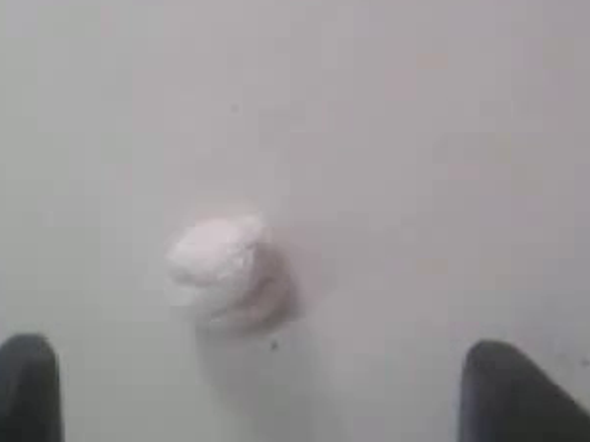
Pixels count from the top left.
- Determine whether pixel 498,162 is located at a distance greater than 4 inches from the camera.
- yes
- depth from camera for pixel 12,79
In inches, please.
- Around 7.2 inches.
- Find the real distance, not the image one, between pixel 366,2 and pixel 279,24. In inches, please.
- Estimated: 0.6 inches.
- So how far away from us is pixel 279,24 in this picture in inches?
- 7.0 inches, roughly.
